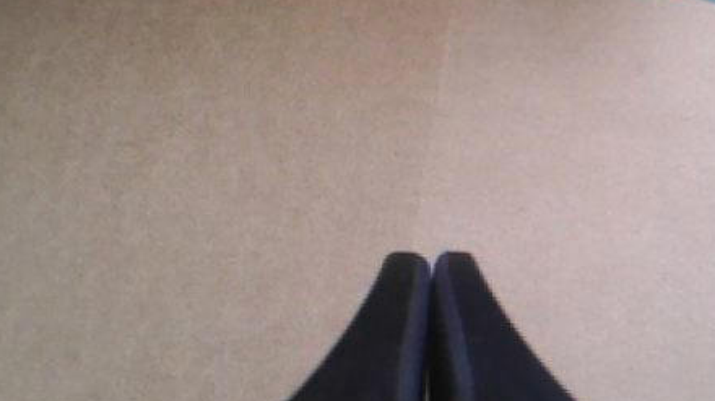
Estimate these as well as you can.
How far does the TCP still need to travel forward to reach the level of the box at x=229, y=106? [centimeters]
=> 14.8 cm.
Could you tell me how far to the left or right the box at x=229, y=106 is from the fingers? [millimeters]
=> 66 mm left.
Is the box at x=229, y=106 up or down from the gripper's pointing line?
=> Down.
